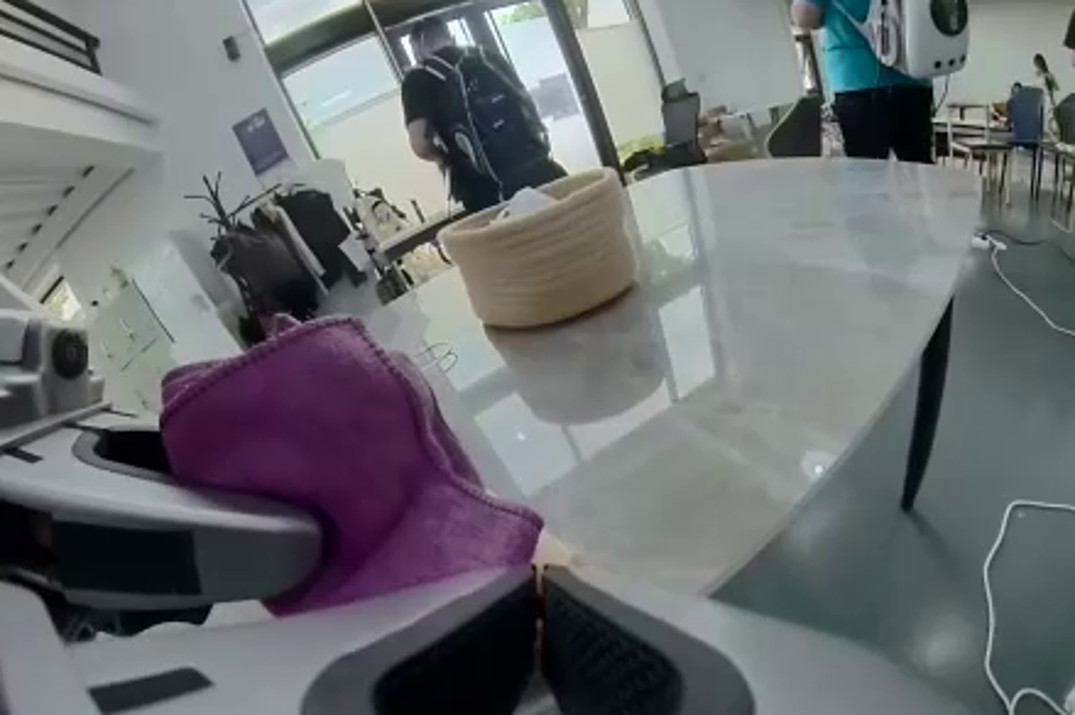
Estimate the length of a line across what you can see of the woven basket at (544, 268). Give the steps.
Real span ≈ 8.0 cm
Edge pixels: (531, 214), (572, 314)
Span in pixels = √((572 − 531)² + (314 − 214)²) = 108 px
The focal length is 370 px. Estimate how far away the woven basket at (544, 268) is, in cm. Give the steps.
Distance = focal length × real span ÷ span in pixels = 370 × 8.0 ÷ 108 = 27.4 cm
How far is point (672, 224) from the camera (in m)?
0.42
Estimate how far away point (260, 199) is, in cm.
213.4
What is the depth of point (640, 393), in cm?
20.1
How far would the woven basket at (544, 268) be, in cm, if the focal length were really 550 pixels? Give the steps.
Distance = focal length × real span ÷ span in pixels = 550 × 8.0 ÷ 108 = 40.7 cm
